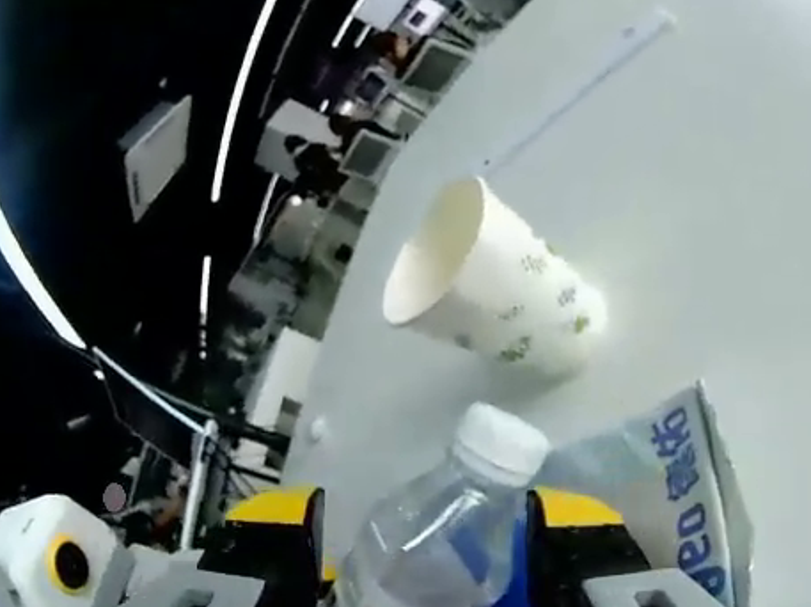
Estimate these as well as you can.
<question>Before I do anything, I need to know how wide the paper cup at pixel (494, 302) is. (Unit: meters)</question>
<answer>around 0.050m</answer>
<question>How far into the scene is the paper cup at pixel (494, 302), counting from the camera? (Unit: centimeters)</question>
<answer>around 12.2cm</answer>
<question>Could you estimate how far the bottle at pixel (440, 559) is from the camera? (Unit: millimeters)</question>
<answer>around 104mm</answer>
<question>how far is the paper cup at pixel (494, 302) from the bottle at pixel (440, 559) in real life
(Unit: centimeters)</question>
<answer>around 8.7cm</answer>
